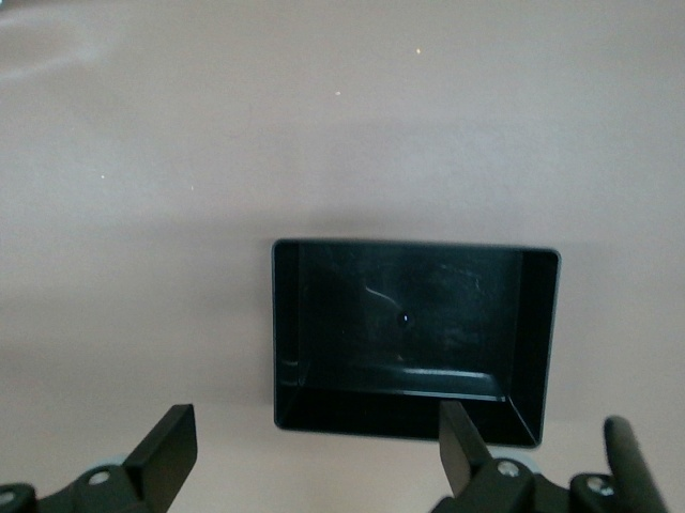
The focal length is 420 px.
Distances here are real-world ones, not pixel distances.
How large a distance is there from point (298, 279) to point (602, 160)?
1.393ft

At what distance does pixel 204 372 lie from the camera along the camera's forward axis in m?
0.63

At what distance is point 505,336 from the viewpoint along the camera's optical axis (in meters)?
0.57

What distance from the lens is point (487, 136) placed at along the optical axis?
52.8cm

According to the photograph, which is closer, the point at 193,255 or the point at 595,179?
the point at 595,179

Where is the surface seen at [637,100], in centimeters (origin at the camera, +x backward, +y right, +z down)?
(-50.0, 35.6, -19.2)

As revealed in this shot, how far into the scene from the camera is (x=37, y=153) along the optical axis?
60.6 cm

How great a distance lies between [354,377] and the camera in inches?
23.82

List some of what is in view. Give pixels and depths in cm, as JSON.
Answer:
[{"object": "box", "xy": [405, 331], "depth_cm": 58.4}]

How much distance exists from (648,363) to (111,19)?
86.4 centimetres

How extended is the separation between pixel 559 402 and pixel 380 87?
1.624ft

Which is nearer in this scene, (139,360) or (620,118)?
(620,118)

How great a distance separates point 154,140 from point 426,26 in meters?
0.40

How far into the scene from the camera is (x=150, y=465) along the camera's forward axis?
0.11 m

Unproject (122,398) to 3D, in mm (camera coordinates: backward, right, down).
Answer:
(-653, -354, 223)

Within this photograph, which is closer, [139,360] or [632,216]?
[632,216]

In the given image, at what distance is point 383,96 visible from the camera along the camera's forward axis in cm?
53.5

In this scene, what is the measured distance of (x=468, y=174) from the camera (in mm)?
538
